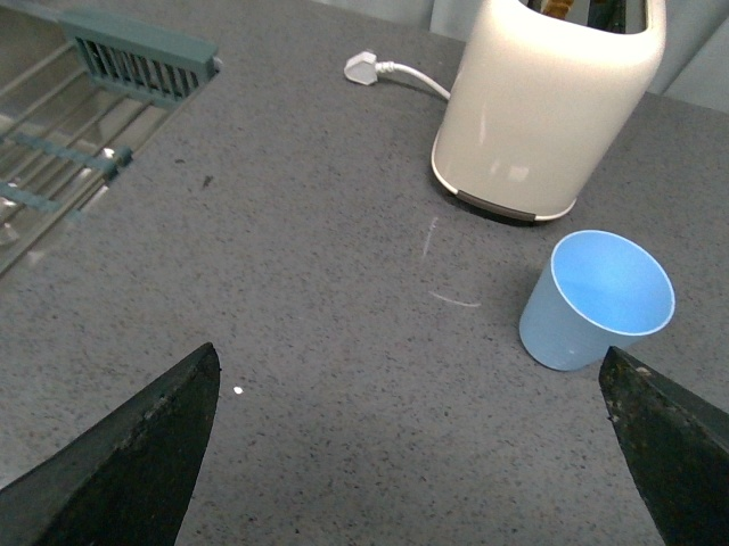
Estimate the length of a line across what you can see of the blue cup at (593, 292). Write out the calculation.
True size: about 9.9 cm
Edges: (520, 330), (656, 261)
Size in the image = sqrt((656 - 520)^2 + (330 - 261)^2) = 153 px
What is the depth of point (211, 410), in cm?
9.6
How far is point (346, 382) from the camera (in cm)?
31.3
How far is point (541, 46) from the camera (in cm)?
29.5
